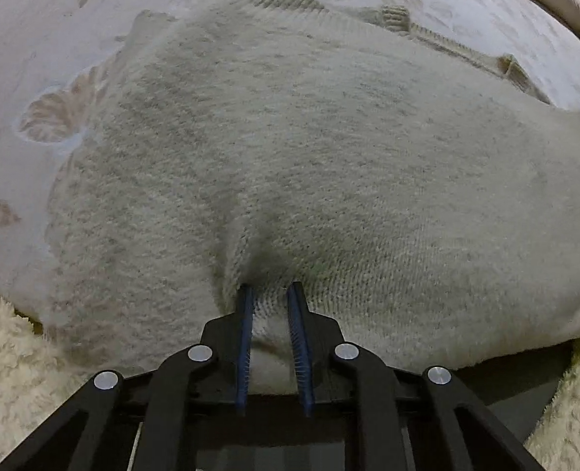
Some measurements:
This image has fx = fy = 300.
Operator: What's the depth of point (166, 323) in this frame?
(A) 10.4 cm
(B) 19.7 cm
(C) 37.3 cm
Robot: (A)
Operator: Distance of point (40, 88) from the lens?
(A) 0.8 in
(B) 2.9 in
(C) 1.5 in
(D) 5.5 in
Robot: (D)
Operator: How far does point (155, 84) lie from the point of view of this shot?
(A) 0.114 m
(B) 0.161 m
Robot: (A)
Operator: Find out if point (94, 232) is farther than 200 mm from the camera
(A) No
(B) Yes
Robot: (A)
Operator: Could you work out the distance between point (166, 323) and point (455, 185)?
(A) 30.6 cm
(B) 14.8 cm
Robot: (B)
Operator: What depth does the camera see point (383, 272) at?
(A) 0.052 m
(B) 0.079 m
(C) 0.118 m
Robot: (C)
